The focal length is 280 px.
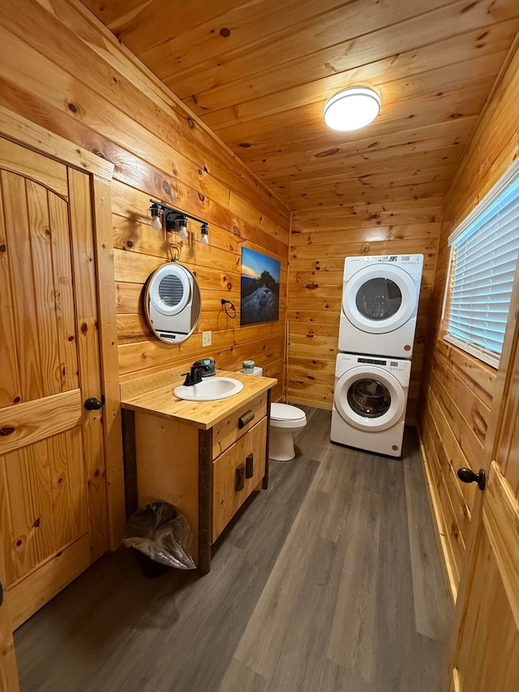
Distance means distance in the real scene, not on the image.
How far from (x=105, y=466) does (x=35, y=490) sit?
30 cm

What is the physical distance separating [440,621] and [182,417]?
1426 mm

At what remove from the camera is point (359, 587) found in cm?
132

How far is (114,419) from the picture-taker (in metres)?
1.40

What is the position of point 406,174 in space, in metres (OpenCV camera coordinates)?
(1.25, -1.46, 2.35)

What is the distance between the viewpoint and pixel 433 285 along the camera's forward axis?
2.82 m

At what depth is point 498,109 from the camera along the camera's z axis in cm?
139

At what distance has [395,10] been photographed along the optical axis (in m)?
1.08

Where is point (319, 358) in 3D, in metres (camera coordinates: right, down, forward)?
(0.74, 0.15, 3.40)

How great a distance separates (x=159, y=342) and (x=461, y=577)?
1.62 m

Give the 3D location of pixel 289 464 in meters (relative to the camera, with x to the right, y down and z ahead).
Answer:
(0.26, 0.99, 2.32)

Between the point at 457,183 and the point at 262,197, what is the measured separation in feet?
5.29

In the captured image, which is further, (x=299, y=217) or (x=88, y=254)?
(x=299, y=217)

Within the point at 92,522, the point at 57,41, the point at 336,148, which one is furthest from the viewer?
the point at 336,148

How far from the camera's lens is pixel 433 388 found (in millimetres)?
2311

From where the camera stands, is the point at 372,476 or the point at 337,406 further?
the point at 337,406

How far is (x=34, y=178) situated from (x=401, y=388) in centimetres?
257

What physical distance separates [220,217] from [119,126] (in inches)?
33.1

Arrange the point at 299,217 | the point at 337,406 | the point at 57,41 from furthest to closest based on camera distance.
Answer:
the point at 299,217 > the point at 337,406 > the point at 57,41

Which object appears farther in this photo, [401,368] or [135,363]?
[401,368]

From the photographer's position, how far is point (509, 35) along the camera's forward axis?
115 cm

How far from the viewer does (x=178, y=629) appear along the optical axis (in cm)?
113

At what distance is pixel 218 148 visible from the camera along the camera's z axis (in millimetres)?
1969
